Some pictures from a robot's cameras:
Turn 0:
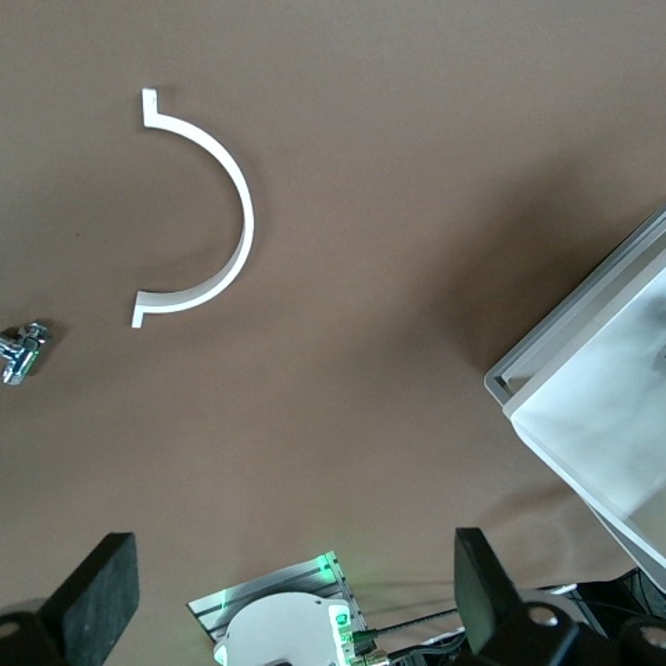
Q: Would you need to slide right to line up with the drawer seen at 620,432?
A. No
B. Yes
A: B
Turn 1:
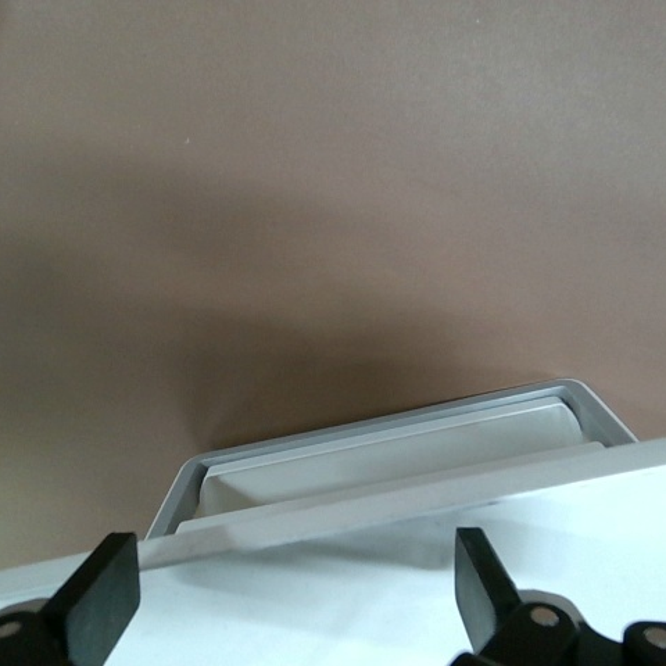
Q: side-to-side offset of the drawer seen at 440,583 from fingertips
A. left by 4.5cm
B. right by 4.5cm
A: B
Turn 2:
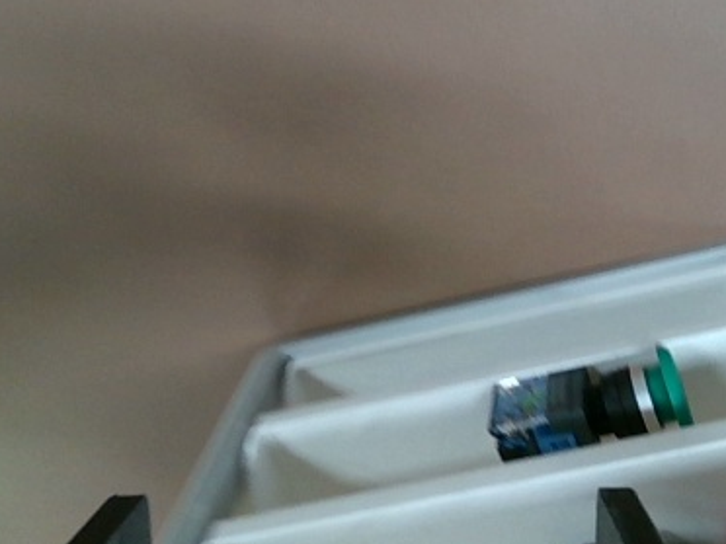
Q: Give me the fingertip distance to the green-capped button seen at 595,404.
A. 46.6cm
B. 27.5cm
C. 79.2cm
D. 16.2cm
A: D
